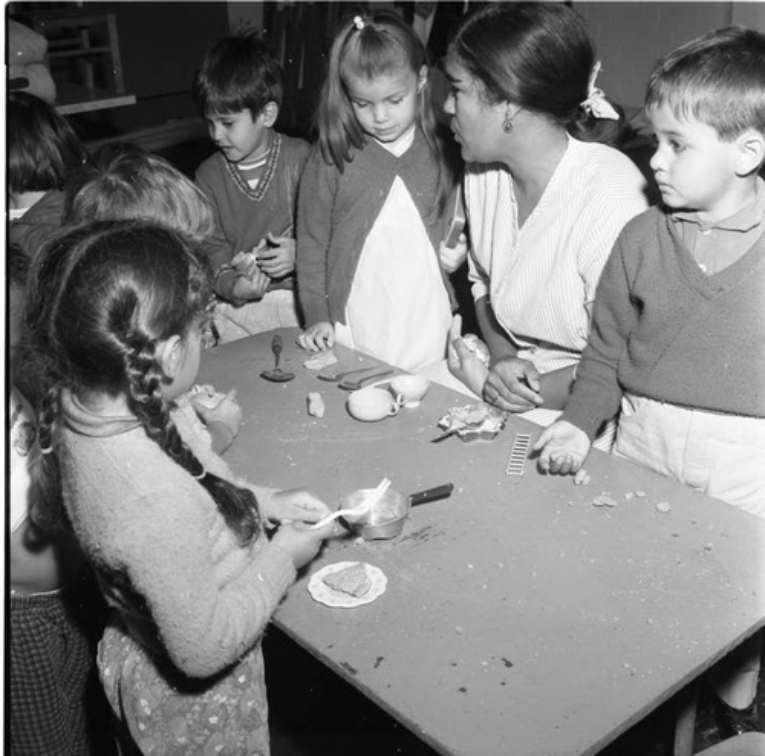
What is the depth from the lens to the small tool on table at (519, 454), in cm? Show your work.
Edges: (524, 433), (513, 475)
Actual span across the line of sight ≈ 9.4 cm
Apparent span = √((524 − 513)² + (475 − 433)²) = 43 px
Focal length ≈ 930 px
Depth = focal length × actual span / apparent span = 930 × 9.4 / 43 = 203.3 cm
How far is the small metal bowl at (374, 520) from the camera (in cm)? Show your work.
Edges: (340, 506), (409, 506)
Actual span across the line of sight ≈ 13.1 cm
Apparent span = 409 − 340 = 69 px
Depth = focal length × actual span / apparent span = 930 × 13.1 / 69 = 176.6 cm
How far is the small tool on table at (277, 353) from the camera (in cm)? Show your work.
Edges: (277, 334), (277, 383)
Actual span across the line of sight ≈ 12.9 cm
Apparent span = 383 − 334 = 49 px
Depth = focal length × actual span / apparent span = 930 × 12.9 / 49 = 244.8 cm
